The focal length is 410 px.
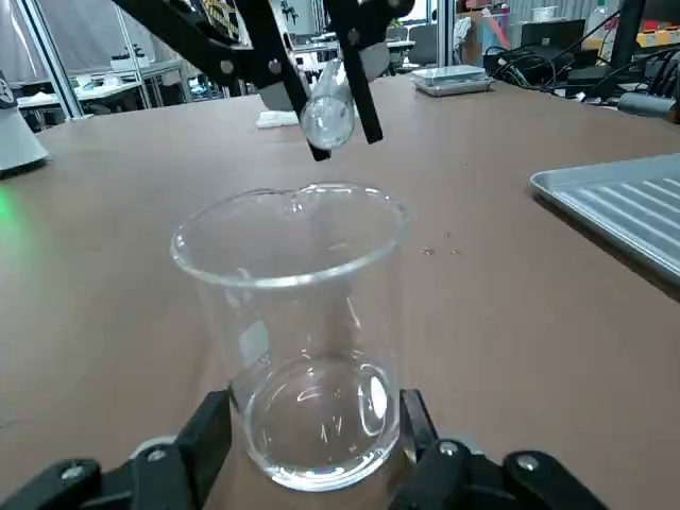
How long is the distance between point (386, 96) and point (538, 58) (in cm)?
34.1

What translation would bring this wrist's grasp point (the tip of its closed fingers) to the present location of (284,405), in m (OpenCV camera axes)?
(-0.017, 0.012, 0.029)

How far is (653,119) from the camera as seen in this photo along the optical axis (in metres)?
0.56

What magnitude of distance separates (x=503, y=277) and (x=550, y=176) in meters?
0.17

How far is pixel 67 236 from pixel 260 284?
1.214ft

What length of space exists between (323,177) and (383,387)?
0.34 metres

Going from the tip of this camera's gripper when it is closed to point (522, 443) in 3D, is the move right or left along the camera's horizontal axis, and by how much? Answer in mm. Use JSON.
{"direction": "right", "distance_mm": 82}

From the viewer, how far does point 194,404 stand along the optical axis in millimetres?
201

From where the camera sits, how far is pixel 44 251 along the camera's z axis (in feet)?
1.27

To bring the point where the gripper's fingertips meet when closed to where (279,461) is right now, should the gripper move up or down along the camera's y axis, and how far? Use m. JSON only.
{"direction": "down", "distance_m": 0.028}

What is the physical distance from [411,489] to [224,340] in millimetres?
119

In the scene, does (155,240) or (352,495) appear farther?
(155,240)

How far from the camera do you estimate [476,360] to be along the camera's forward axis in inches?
8.17

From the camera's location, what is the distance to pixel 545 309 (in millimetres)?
236

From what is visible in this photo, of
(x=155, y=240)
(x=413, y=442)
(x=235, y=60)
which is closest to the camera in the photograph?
(x=413, y=442)

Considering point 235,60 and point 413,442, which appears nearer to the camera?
point 413,442

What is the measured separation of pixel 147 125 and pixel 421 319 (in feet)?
3.19

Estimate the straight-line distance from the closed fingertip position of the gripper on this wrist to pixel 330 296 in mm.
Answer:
43

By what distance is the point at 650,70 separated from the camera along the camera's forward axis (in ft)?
2.69

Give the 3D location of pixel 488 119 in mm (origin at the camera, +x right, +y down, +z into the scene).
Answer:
(240, -225, 669)

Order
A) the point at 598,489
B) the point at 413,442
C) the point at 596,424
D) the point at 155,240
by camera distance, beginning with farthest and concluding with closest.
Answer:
the point at 155,240 → the point at 596,424 → the point at 598,489 → the point at 413,442

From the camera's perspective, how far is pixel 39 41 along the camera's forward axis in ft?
3.61

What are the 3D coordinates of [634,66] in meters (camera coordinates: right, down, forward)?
(0.628, -0.408, 0.873)

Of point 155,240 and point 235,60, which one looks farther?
point 155,240

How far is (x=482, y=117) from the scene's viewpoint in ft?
2.26

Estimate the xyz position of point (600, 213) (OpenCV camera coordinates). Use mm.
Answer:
(210, -35, 330)

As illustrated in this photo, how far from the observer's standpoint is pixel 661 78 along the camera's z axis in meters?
0.61
